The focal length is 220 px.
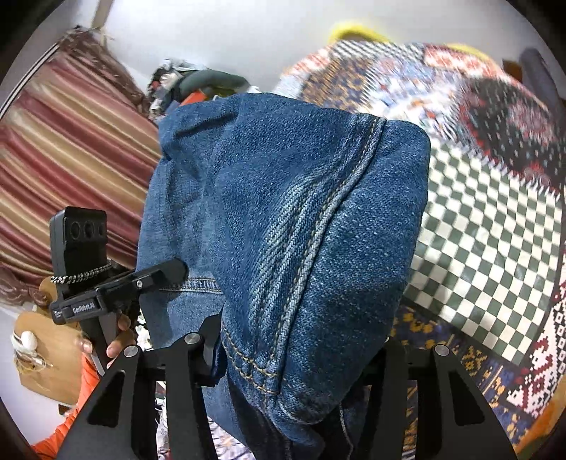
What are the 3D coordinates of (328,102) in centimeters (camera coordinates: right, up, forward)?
(9.2, 29.2, 39.4)

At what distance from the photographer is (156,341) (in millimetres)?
155

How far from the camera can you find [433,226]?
0.184 metres

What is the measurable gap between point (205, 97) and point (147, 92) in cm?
82.5

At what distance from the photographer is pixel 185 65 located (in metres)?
1.179

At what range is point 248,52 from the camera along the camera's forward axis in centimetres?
106.7

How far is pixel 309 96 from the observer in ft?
1.430

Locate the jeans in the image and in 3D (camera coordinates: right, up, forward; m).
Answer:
(294,230), at (0.002, 0.002, 0.058)

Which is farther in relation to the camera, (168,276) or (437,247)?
(437,247)

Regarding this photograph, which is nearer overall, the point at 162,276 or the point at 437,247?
the point at 162,276

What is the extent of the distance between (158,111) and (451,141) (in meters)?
2.007

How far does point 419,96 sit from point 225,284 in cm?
35.4

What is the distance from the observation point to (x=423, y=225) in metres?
0.192

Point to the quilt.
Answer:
(488, 248)

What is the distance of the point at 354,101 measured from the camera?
36.3cm

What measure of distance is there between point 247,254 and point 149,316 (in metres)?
0.159

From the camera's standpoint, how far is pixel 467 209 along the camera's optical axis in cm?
16.5

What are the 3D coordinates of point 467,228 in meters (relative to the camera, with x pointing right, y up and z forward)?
(0.182, 0.010, 0.161)

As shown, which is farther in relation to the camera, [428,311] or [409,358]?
[428,311]
